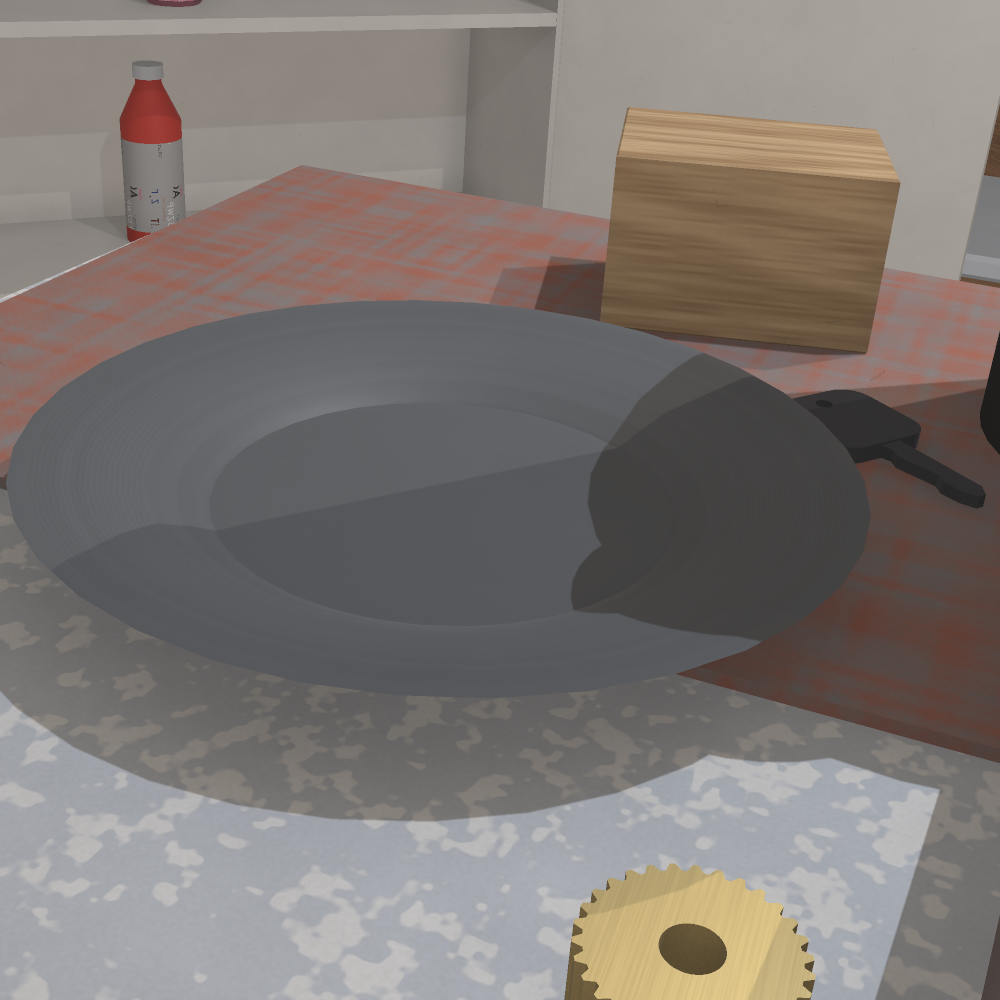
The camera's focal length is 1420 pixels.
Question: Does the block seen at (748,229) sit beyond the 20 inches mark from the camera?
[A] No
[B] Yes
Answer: A

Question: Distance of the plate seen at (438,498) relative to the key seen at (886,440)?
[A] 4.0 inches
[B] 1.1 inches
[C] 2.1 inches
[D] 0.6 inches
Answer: A

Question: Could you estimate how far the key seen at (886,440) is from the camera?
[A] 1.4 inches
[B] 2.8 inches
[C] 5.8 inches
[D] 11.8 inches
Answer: D

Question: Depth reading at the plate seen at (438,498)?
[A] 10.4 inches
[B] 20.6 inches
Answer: A

